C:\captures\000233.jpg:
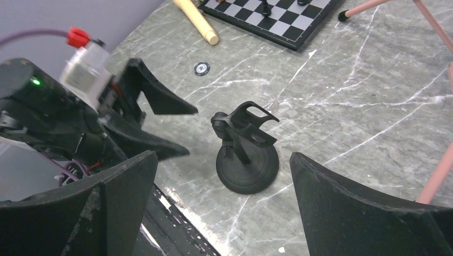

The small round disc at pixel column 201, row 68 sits 44.4 centimeters from the gripper's fingertips.
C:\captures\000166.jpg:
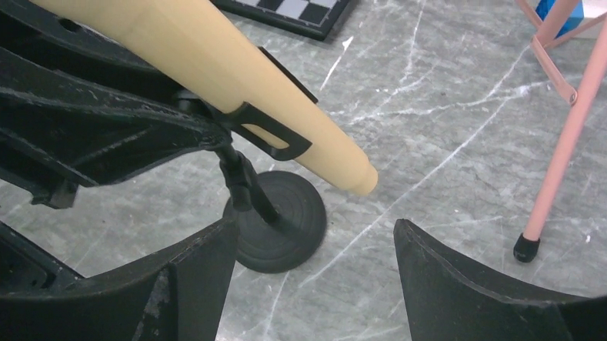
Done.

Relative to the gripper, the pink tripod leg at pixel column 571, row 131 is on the right.
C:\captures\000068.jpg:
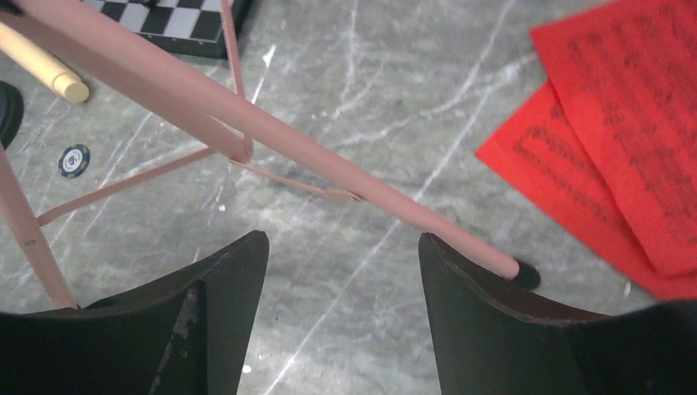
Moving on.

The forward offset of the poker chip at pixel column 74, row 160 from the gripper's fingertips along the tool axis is 20.1 centimeters.
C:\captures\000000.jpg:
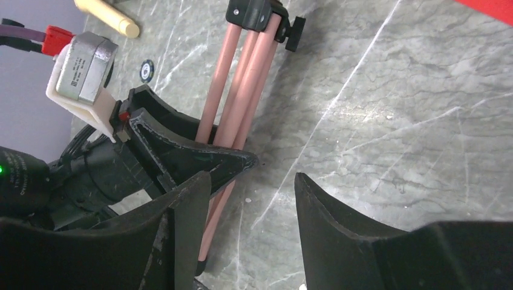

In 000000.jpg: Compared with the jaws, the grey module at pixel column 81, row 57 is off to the left.
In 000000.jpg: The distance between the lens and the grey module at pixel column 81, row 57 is 17.2 centimeters.
